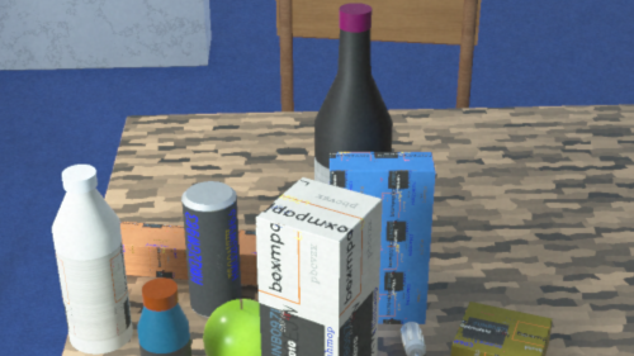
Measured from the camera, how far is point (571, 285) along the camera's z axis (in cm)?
108.2

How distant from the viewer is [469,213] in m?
1.208

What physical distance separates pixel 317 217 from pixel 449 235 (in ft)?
1.317

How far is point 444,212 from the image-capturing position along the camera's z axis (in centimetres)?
121.1

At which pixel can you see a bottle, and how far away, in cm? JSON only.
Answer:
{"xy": [91, 266], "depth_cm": 93.5}

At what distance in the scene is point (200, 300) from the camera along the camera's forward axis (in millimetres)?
1020

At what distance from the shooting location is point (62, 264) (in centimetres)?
94.1

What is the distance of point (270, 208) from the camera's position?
2.652 feet

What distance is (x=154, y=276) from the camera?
1.095m

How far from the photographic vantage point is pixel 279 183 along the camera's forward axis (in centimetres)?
127.2

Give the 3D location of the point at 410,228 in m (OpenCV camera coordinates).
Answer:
(0.087, 0.048, 0.969)

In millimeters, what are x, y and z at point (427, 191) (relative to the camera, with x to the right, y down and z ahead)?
(102, 13, 949)

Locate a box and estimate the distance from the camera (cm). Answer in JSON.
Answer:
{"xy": [501, 345], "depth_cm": 95.1}
